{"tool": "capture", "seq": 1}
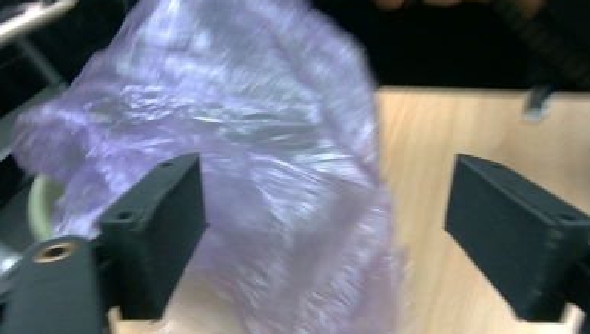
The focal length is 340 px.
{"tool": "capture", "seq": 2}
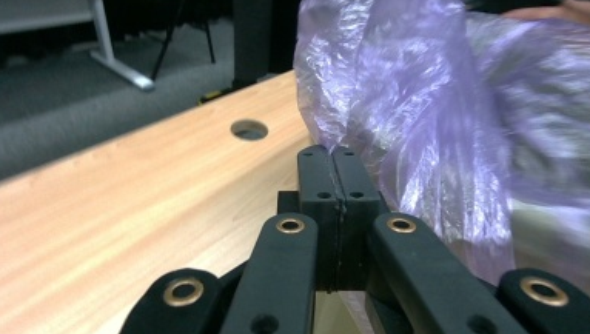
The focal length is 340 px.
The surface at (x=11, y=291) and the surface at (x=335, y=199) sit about 27.7 centimeters from each other.
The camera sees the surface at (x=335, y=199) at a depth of 8.7 centimeters.
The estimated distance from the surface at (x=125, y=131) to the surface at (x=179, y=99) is 35.0 centimeters.
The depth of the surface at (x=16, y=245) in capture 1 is 147.7 centimeters.
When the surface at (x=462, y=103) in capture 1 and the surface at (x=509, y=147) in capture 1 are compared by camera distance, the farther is the surface at (x=462, y=103) in capture 1.
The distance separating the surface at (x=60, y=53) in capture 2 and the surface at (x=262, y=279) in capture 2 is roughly 228.3 centimeters.
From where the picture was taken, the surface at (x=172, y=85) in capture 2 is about 177.7 centimeters away.
